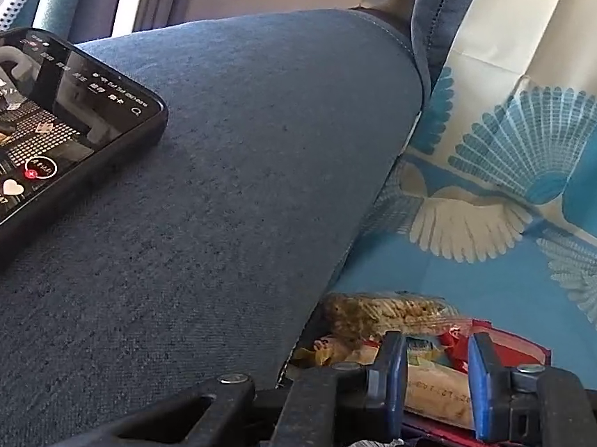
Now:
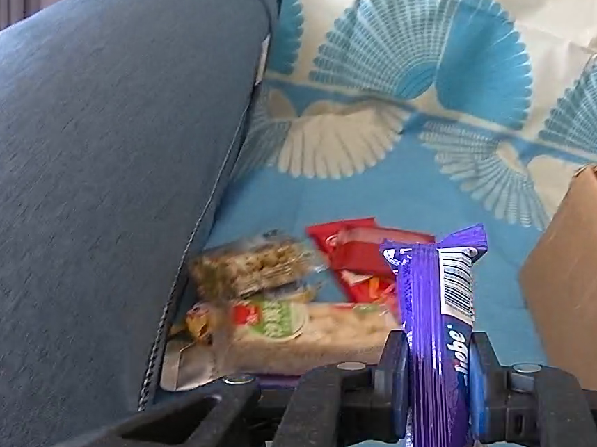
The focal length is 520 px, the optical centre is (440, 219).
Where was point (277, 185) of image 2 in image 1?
[403, 254]
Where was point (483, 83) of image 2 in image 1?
out of view
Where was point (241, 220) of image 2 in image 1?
[367, 276]
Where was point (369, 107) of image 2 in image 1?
[498, 203]
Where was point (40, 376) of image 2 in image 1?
[226, 343]
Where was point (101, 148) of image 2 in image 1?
[303, 157]
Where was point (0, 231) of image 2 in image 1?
[215, 192]
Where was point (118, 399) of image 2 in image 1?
hidden
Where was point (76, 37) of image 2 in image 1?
[276, 52]
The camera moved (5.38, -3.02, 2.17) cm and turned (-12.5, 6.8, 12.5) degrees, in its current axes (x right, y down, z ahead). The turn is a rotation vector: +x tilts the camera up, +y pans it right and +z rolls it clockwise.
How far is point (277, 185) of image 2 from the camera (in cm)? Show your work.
In image 1: (403, 254)
Lens distortion: too large to triangulate
Depth ≈ 45.7 cm
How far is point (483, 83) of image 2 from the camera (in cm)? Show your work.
In image 1: out of view, so can't triangulate
Depth ≈ 60.3 cm
